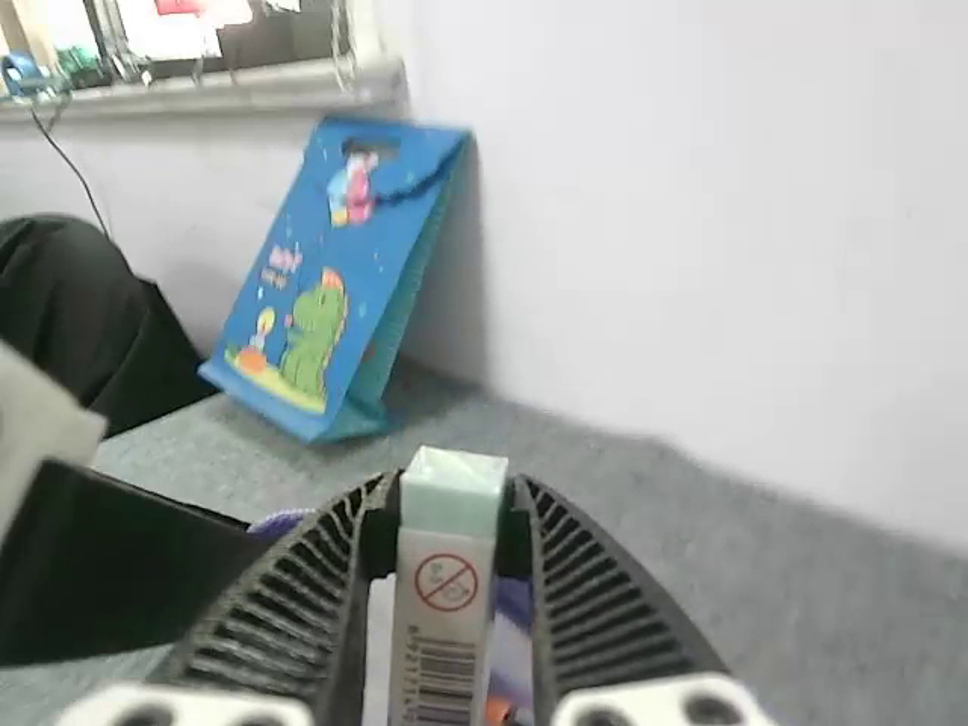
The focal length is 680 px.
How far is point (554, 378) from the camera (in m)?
0.550
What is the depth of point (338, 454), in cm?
50.2
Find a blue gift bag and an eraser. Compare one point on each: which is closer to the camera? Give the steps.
Blue gift bag: pixel (336, 289), depth ≈ 54.2 cm
Eraser: pixel (442, 581), depth ≈ 11.8 cm
Depths: 11.8 < 54.2
Answer: eraser
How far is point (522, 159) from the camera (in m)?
0.506
